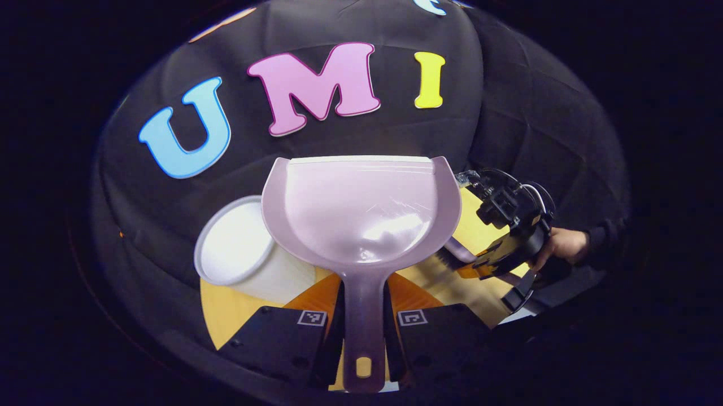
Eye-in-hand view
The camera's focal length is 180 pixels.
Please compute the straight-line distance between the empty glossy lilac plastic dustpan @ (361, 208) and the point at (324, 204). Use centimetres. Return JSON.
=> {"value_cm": 3.4}
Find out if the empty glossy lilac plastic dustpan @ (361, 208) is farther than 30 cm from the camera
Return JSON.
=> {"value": false}
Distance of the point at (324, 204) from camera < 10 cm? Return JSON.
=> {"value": false}
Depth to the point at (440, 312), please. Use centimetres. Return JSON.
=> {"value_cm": 6.8}
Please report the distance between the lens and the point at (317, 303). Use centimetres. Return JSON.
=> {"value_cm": 8.8}
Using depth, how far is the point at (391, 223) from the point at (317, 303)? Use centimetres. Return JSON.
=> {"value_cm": 10.1}
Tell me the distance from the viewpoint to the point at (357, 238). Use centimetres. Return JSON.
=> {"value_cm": 15.6}
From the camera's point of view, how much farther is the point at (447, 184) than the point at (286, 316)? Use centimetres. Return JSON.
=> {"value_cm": 9.9}
